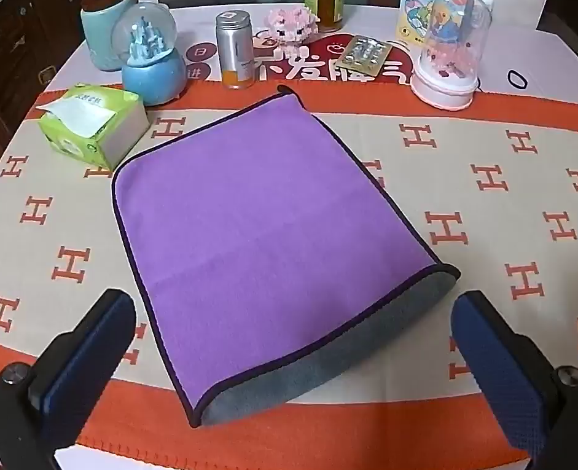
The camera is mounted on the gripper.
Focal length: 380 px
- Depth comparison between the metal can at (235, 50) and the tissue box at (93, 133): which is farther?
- The metal can.
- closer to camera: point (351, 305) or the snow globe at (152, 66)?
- Point (351, 305).
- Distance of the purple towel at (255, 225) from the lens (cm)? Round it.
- 41 cm.
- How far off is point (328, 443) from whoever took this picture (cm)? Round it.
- 30 cm.
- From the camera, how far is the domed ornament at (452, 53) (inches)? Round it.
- 18 in.
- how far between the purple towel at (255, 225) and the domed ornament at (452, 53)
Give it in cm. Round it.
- 36 cm.
